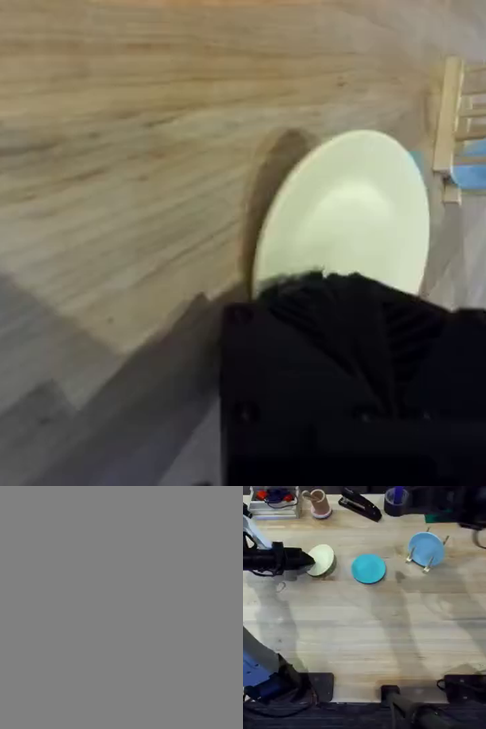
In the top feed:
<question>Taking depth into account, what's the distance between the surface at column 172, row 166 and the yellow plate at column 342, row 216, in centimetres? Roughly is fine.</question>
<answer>That's roughly 9 cm.</answer>
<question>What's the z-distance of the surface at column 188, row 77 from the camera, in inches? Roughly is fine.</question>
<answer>It's about 6 in away.</answer>
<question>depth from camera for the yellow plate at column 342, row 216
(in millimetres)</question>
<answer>That's 213 mm.</answer>
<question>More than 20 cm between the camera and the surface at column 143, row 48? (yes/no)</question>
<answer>no</answer>
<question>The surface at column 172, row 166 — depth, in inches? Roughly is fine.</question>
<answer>Its depth is about 6 in.</answer>
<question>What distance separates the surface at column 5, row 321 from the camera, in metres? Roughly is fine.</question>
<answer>It's 0.10 m away.</answer>
